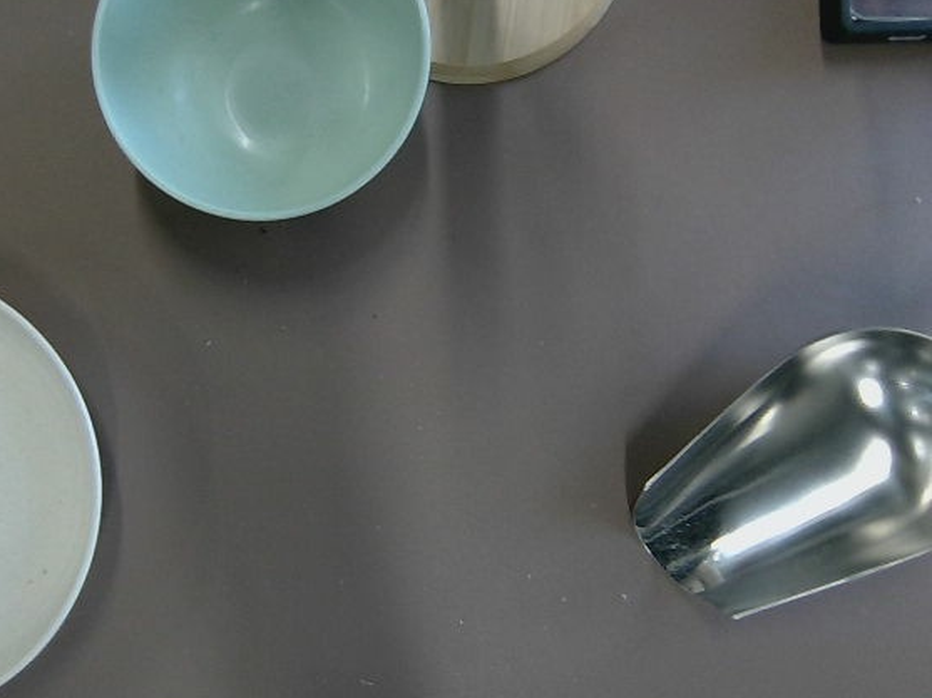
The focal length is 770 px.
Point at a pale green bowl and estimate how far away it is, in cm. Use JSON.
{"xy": [260, 35], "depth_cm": 35.0}
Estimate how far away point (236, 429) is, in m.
0.36
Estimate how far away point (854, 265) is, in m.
0.35
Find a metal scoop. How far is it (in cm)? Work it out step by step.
Pixel: (800, 494)
Edges: (763, 378), (837, 583)
Apparent span = √((837 − 763)² + (583 − 378)²) = 218 px
Actual span ≈ 9.5 cm
Distance = focal length × actual span ÷ apparent span = 770 × 9.5 ÷ 218 = 33.6 cm
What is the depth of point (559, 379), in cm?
35.5
